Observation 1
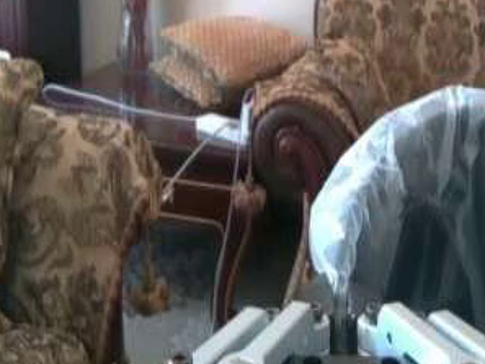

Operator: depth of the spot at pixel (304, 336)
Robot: 17.5 centimetres
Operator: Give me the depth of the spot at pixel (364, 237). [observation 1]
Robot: 22.6 centimetres
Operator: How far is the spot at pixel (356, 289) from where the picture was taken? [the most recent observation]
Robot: 20.9 centimetres
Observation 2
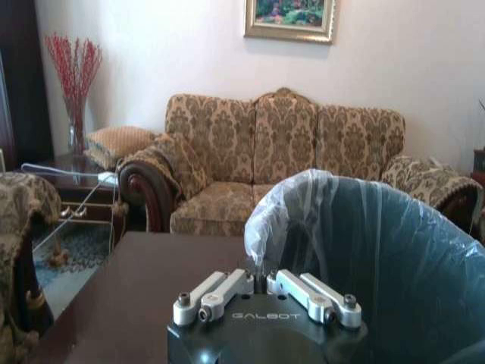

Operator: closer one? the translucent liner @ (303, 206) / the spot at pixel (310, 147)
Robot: the translucent liner @ (303, 206)
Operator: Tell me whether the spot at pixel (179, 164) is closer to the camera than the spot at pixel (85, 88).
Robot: yes
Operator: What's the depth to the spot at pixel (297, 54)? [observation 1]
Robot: 192.4 centimetres
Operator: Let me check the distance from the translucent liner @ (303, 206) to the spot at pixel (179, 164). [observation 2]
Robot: 141.2 centimetres
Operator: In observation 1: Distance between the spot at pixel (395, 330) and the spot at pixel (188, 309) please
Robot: 160.9 centimetres
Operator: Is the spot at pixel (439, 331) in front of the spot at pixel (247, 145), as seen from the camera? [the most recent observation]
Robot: yes
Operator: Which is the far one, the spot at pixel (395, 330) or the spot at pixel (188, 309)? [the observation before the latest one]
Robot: the spot at pixel (188, 309)
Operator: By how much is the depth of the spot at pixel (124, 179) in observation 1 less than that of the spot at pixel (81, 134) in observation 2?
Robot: 103.5 centimetres
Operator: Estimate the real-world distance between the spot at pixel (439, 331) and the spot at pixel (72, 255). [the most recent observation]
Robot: 206.5 centimetres
